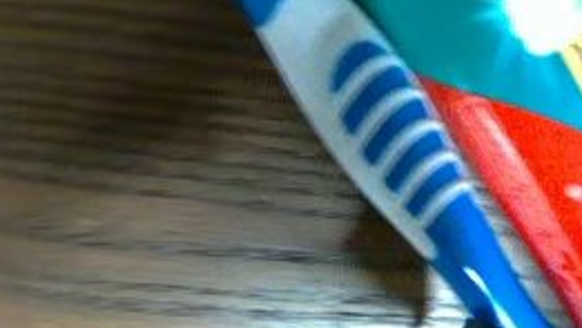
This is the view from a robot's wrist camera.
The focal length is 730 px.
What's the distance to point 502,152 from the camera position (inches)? 3.7 in
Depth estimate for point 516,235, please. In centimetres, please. 10.7 cm
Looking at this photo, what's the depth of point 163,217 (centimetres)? 10.0 cm
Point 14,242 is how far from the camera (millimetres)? 98 mm
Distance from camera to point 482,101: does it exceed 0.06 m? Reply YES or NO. YES
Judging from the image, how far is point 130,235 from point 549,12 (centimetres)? 5.9 cm
